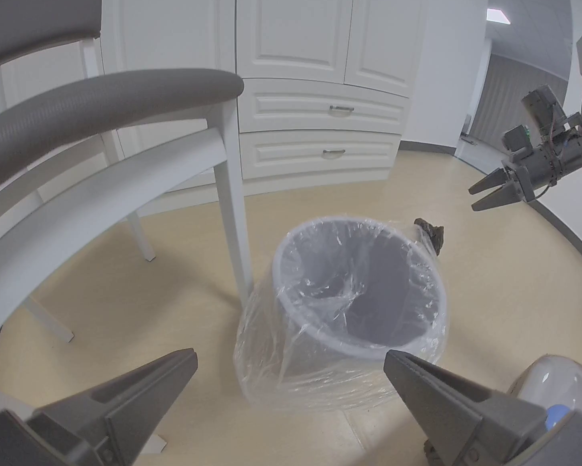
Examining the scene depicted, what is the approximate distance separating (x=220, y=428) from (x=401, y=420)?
332 millimetres

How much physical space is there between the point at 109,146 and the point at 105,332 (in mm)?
430

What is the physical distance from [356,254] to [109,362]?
22.10 inches

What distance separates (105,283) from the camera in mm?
467

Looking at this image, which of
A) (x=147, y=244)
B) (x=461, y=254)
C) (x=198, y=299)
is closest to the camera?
(x=198, y=299)

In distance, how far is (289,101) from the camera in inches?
26.32

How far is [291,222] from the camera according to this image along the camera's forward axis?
731mm

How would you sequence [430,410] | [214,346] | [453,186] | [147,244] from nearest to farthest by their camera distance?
[430,410], [214,346], [147,244], [453,186]

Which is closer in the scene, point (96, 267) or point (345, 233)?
point (345, 233)

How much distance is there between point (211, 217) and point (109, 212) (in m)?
0.642

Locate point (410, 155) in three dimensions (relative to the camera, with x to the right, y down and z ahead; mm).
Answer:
(1046, -700, 1630)

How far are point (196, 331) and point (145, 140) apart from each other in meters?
0.612

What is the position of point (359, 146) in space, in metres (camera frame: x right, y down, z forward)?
(0.308, -0.399, 0.893)

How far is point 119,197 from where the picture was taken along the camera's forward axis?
12.6cm

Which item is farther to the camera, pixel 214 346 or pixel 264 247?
pixel 264 247

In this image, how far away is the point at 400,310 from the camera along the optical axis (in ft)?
0.929

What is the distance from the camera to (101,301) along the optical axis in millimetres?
418

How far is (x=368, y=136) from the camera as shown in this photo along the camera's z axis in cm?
87.3

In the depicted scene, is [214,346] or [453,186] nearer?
[214,346]

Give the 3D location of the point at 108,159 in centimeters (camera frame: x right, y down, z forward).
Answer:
(-40.8, -17.4, 36.0)

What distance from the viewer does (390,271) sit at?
0.318 metres

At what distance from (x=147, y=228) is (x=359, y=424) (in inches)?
33.53

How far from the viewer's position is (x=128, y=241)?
0.613 meters
